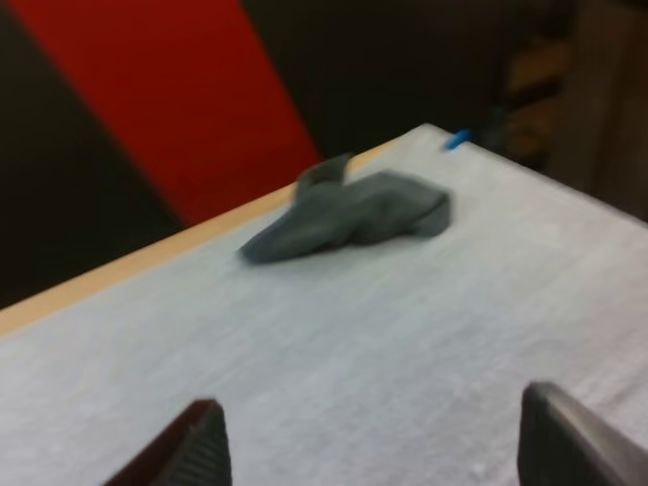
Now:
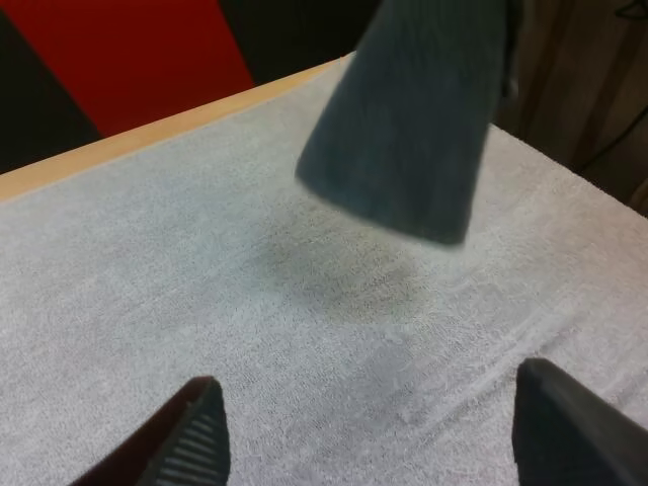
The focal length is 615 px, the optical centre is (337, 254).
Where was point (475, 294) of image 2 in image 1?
[542, 349]
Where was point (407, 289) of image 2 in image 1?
[473, 347]
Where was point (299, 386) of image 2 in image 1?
[371, 446]
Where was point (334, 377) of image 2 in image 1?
[405, 436]
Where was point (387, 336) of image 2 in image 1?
[455, 394]
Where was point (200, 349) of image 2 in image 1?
[278, 414]
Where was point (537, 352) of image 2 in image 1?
[610, 404]
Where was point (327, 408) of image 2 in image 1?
[400, 466]
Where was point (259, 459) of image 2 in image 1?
out of view
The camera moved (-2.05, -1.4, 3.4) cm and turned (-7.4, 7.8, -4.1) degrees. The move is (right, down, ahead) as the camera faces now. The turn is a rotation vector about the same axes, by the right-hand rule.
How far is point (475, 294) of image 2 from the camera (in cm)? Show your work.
In image 1: (542, 349)
Lens distortion: small
Without the rotation = (542, 349) rotated by (7.4, -7.8, 4.1) degrees = (446, 278)
Disparity in x = 446 - 475 = -29 px
Pixels from centre = 446 - 337 = 109 px
Depth = (focal length * move right - pixels from centre * move ahead) / disparity = (615 * (-2.05) - 109 * 3.4) / (-29) = (-1260.75 - 370.6) / (-29) = -1631.35 / (-29) = 56.3 cm
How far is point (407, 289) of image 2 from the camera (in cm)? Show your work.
In image 1: (473, 347)
Lens distortion: small
Without the rotation = (473, 347) rotated by (7.4, -7.8, 4.1) degrees = (382, 272)
Disparity in x = 382 - 407 = -25 px
Pixels from centre = 382 - 337 = 45 px
Depth = (focal length * move right - pixels from centre * move ahead) / disparity = (615 * (-2.05) - 45 * 3.4) / (-25) = (-1260.75 - 153) / (-25) = -1413.75 / (-25) = 56.5 cm
